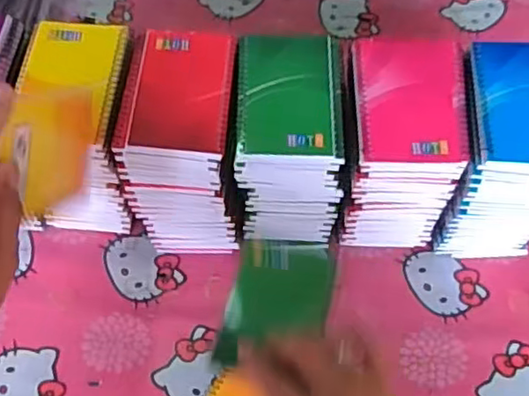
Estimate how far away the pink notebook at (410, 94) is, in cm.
52.8
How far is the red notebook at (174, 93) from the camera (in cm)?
53.3
